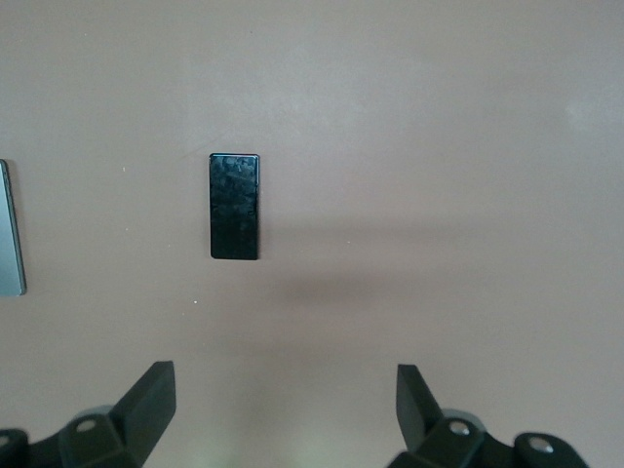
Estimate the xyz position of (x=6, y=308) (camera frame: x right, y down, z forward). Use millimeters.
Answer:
(-497, 118, 603)

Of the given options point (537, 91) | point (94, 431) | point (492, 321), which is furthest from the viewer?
point (492, 321)

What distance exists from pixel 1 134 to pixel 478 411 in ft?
2.83

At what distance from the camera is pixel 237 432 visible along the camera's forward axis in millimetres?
641

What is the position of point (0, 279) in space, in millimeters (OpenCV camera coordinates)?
(-496, 69, 591)

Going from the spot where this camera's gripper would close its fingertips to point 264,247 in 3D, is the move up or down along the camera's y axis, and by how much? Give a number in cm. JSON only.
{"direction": "up", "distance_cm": 4.2}

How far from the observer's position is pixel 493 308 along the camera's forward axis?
1.945 ft

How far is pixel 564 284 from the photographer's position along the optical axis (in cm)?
58.4

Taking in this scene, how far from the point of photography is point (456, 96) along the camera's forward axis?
1.748 ft

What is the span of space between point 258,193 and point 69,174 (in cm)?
28.6

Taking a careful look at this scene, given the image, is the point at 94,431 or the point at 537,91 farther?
the point at 537,91

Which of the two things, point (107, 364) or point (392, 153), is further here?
point (107, 364)

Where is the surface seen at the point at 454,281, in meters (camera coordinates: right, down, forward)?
(0.218, 0.071, 0.585)

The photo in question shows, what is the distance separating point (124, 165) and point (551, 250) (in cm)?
65.8

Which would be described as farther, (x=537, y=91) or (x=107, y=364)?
(x=107, y=364)

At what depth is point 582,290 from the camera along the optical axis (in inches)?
23.05

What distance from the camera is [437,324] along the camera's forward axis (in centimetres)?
59.9

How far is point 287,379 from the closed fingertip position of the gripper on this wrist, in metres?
0.49

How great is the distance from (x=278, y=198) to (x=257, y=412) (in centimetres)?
36.4

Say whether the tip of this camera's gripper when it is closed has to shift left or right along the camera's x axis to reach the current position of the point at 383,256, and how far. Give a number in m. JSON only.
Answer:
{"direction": "right", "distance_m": 0.117}

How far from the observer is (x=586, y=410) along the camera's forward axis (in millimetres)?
625

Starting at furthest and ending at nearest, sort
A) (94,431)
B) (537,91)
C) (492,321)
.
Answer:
(492,321), (537,91), (94,431)

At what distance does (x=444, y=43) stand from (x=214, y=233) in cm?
42.6

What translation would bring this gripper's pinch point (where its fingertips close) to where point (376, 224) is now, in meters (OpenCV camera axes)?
(0.105, -0.076, 0.406)

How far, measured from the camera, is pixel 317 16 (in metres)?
0.52

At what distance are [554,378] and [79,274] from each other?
785mm

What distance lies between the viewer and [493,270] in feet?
1.91
